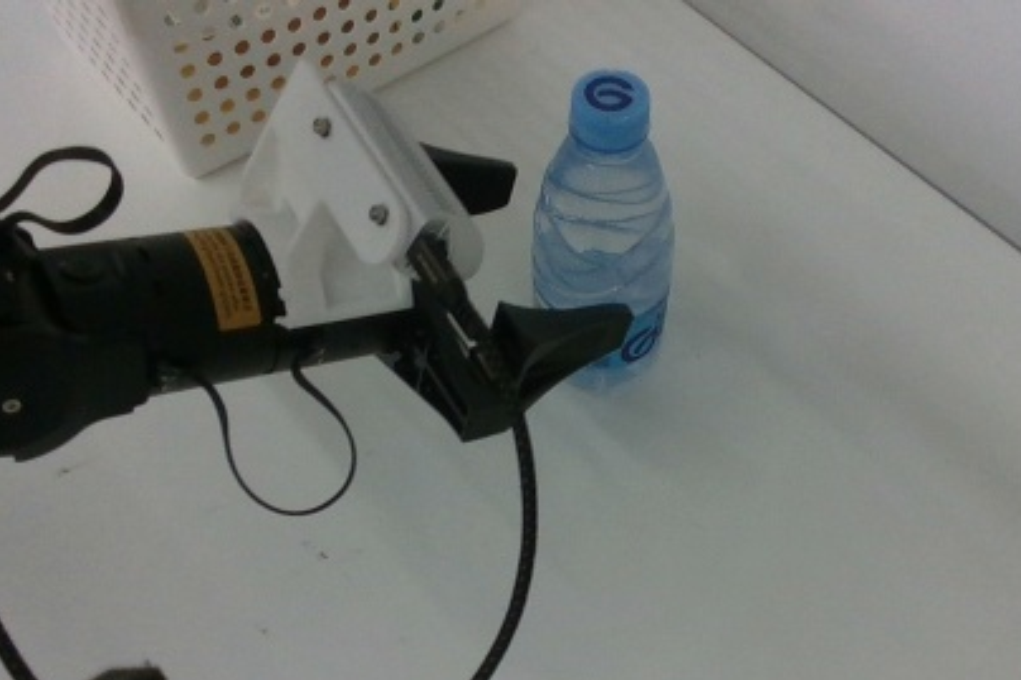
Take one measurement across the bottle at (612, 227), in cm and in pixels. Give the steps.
True span ≈ 6.3 cm
Edges: (531, 227), (673, 227)
Span in the image = 673 - 531 = 142 px
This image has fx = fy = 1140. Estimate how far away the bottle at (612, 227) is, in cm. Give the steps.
Distance from the camera = focal length · true span / span in the image = 1140 · 6.3 / 142 = 50.6 cm
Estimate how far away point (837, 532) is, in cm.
53.4
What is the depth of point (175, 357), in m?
0.38
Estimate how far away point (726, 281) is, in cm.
61.2
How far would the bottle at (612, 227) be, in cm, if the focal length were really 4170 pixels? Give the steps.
Distance from the camera = focal length · true span / span in the image = 4170 · 6.3 / 142 = 185.0 cm
